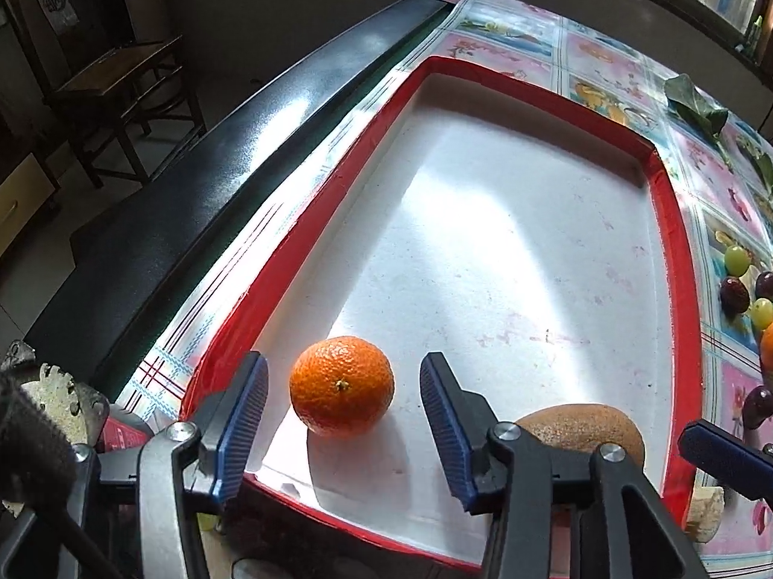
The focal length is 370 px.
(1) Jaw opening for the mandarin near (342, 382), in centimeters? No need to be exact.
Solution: 3 centimeters
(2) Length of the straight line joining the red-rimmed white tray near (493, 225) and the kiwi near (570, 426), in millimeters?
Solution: 120 millimeters
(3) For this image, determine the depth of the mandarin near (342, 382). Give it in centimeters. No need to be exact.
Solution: 11 centimeters
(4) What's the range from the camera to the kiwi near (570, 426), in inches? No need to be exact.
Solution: 4 inches
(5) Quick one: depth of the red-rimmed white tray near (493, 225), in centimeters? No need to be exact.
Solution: 19 centimeters
